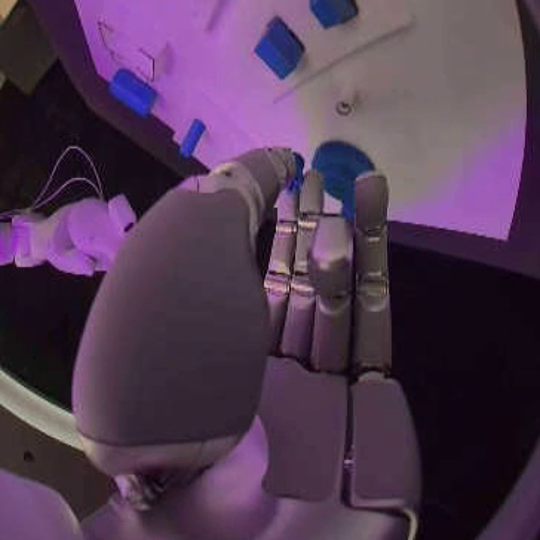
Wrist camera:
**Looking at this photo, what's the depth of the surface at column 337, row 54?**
Roughly 7.7 cm from the viewpoint.

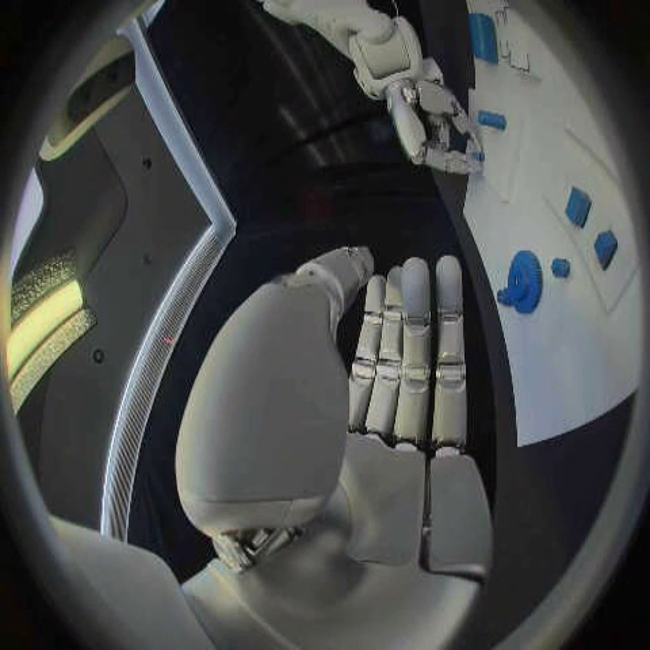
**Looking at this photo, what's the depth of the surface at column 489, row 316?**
Roughly 24.1 cm from the viewpoint.

